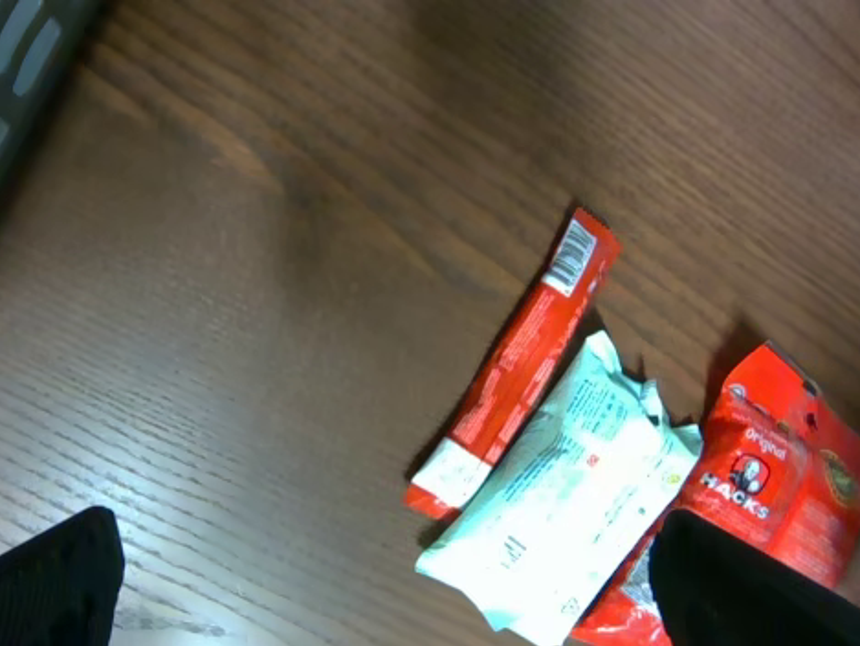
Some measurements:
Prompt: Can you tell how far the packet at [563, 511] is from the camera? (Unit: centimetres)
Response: 25.9 centimetres

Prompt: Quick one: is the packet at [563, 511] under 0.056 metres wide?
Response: no

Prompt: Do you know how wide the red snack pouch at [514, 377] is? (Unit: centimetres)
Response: 2.8 centimetres

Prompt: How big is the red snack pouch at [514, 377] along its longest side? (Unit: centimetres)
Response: 15.4 centimetres

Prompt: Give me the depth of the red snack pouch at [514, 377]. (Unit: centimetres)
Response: 26.8 centimetres

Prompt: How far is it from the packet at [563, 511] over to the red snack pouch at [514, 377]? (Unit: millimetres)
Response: 62 millimetres

